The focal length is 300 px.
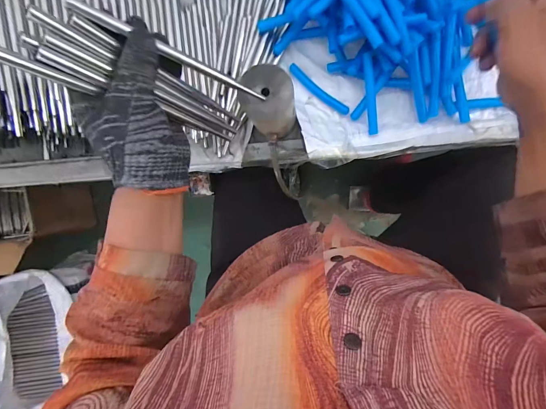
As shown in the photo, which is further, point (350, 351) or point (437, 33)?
point (437, 33)

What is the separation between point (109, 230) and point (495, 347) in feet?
1.023

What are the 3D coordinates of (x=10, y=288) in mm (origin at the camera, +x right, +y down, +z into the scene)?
(-664, 213, 792)

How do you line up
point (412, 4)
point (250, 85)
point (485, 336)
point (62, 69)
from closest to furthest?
point (485, 336) → point (62, 69) → point (250, 85) → point (412, 4)

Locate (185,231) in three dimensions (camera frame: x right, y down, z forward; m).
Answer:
(-0.231, 0.071, 0.807)

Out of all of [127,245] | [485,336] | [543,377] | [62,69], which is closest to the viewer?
[543,377]

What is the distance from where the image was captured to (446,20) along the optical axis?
36.7 centimetres

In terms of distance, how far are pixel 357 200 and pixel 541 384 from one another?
779 mm

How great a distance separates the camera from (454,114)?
401mm

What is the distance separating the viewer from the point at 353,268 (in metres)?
0.267

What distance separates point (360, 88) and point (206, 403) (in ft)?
1.338

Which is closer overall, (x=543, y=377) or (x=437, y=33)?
(x=543, y=377)

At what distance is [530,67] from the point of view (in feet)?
0.772

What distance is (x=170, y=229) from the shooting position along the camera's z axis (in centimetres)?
29.4

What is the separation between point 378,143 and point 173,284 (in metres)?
0.316

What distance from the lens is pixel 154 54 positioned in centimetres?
24.5

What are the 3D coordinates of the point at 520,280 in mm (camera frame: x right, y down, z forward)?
(257, 79, 298)

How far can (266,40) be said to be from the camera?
423mm

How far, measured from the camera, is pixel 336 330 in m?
0.213

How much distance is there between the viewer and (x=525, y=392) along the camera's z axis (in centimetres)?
15.8

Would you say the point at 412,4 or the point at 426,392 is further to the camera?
the point at 412,4

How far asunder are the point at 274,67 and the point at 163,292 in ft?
0.844

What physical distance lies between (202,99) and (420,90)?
0.924ft
